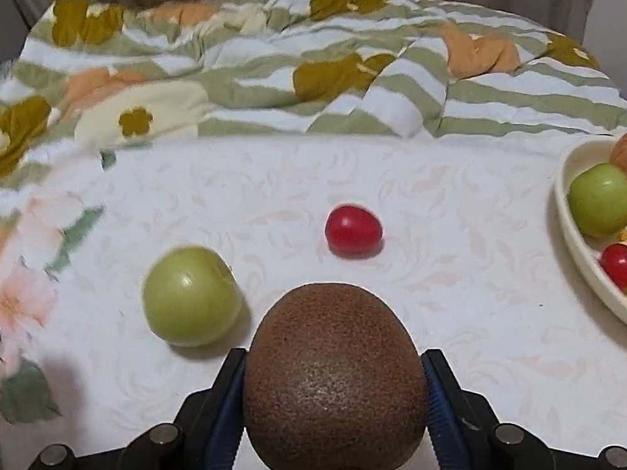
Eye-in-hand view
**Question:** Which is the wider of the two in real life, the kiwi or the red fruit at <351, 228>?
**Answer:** kiwi

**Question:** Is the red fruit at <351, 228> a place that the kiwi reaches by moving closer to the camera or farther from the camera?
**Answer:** farther

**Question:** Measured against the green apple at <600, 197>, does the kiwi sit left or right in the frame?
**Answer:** left

